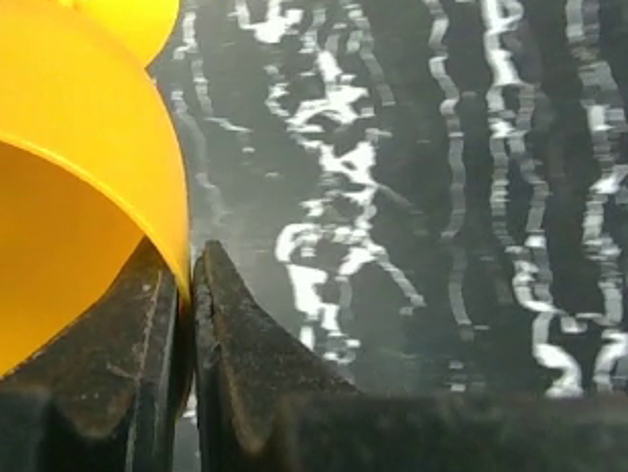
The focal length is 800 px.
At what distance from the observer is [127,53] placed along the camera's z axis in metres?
0.153

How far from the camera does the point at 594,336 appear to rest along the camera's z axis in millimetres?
505

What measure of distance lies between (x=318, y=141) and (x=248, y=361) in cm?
32.7

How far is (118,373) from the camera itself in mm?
82

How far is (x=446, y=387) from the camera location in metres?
0.468

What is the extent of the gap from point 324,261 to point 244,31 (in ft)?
0.410

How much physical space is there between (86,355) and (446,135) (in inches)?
14.60

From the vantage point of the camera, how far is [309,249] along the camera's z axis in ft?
1.370

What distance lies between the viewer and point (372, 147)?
422 millimetres

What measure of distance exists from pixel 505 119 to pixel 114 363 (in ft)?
1.298

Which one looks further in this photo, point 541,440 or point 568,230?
point 568,230

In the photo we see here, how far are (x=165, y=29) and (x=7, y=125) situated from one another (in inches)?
6.46

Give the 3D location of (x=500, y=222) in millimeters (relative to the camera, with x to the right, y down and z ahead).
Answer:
(102, -8, 463)

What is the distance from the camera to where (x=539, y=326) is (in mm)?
487

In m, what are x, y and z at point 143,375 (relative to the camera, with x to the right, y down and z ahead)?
(-0.018, 0.014, 0.082)

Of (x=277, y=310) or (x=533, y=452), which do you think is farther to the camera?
(x=277, y=310)

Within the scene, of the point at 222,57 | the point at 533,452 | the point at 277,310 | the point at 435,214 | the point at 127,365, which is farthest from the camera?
the point at 435,214

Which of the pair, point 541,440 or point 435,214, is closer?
point 541,440

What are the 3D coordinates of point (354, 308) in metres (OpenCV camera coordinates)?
(0.020, 0.037, 0.435)

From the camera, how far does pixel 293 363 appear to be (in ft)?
0.289

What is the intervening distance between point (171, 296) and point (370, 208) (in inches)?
12.68

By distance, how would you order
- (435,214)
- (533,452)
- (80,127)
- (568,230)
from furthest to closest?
(568,230) → (435,214) → (80,127) → (533,452)

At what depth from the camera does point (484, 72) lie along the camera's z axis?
44.2 cm
